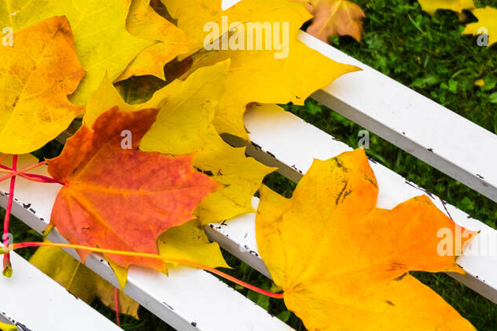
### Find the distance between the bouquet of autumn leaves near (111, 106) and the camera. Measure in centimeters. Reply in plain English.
Seen from the camera, the bouquet of autumn leaves near (111, 106) lies at a depth of 74.5 centimeters.

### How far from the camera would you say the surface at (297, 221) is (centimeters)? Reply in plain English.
Relative to the camera, the surface at (297, 221) sits at a depth of 77.3 centimeters.

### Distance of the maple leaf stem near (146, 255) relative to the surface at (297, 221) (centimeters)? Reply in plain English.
Measured in 3D, the distance from the surface at (297, 221) to the maple leaf stem near (146, 255) is 10.6 centimeters.

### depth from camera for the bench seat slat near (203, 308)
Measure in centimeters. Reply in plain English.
The distance from the camera to the bench seat slat near (203, 308) is 76.9 centimeters.

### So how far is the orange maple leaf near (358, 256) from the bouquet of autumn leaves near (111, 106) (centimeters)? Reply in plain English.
distance from the orange maple leaf near (358, 256) to the bouquet of autumn leaves near (111, 106) is roughly 19.1 centimeters

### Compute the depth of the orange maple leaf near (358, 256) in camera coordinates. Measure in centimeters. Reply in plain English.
Along the camera's viewing axis, the orange maple leaf near (358, 256) is 74.8 centimeters out.

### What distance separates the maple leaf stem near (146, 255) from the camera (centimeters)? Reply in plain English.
The camera is separated from the maple leaf stem near (146, 255) by 75.3 centimeters.

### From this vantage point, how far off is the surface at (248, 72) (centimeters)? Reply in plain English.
The camera sees the surface at (248, 72) at a depth of 83.5 centimeters.

